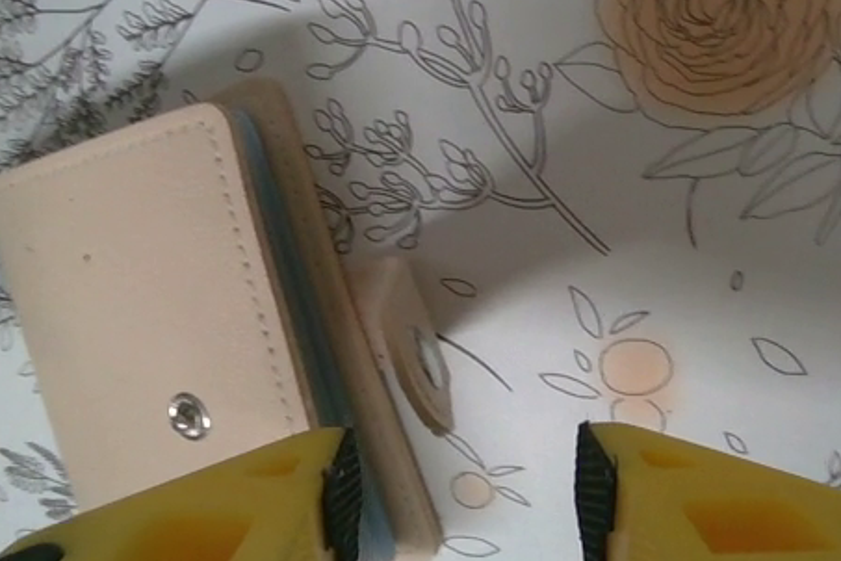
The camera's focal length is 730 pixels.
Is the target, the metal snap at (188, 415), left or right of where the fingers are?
left

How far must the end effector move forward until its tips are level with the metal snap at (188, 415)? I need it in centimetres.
roughly 2.9 cm

